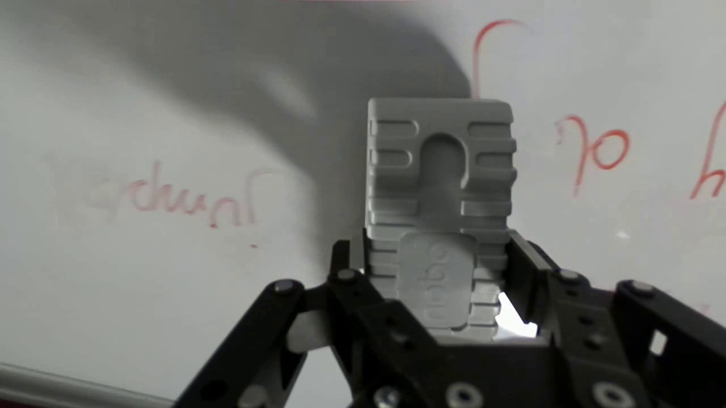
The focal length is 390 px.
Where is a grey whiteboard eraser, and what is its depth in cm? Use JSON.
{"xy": [442, 145], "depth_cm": 14.8}
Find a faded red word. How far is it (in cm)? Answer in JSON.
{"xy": [588, 152], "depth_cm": 21.3}
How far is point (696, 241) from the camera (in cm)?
23.4
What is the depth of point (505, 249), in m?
0.154
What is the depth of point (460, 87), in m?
0.198
